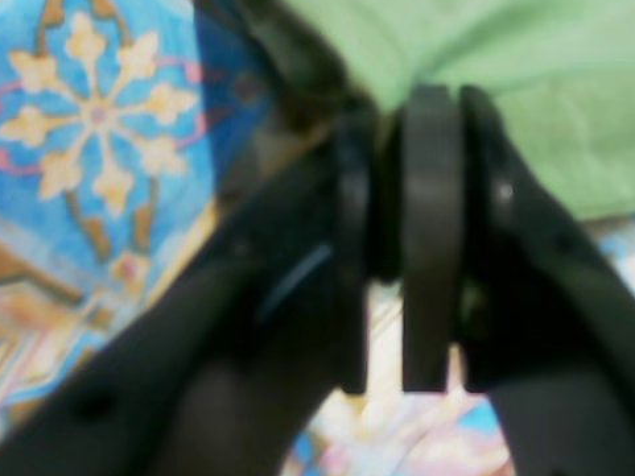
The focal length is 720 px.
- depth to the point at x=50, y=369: 244 millimeters
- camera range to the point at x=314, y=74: 234 millimeters
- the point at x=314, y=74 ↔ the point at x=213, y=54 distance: 36 millimeters
